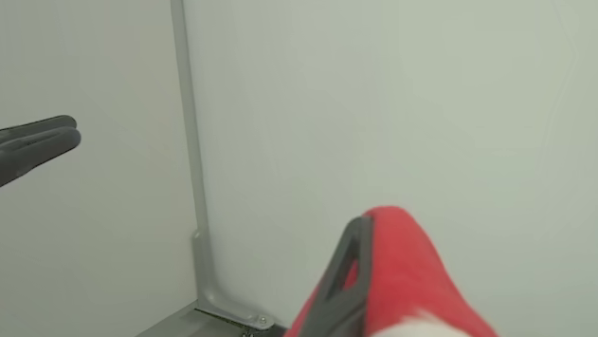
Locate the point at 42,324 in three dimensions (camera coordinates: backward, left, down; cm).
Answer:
(-83.6, 45.0, 27.3)

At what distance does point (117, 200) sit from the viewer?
93.9cm

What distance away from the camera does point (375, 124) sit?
0.804 metres

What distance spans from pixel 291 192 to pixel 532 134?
0.475 metres

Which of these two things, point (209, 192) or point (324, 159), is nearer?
point (324, 159)

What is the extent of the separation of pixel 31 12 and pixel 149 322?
610 mm

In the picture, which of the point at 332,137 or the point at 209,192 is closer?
the point at 332,137

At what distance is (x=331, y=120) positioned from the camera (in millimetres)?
858

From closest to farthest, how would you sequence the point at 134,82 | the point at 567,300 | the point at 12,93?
the point at 567,300
the point at 12,93
the point at 134,82

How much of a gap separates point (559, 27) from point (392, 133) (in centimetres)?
28.5

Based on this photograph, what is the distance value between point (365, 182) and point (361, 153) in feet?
0.173

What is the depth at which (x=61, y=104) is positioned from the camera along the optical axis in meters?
0.844

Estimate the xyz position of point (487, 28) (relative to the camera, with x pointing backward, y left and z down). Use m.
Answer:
(-0.655, -0.261, -0.191)

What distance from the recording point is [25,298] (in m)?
0.812

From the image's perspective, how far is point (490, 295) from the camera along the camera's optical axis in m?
0.731

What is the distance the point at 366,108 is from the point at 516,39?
0.260 m

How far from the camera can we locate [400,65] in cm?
75.3

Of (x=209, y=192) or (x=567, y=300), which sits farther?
(x=209, y=192)

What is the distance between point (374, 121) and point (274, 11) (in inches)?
10.53

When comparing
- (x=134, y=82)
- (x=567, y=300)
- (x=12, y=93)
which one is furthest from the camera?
(x=134, y=82)

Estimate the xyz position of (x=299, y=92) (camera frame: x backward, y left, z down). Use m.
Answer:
(-0.890, -0.006, -0.135)

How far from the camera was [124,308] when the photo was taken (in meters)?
0.966

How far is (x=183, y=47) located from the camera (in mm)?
1036
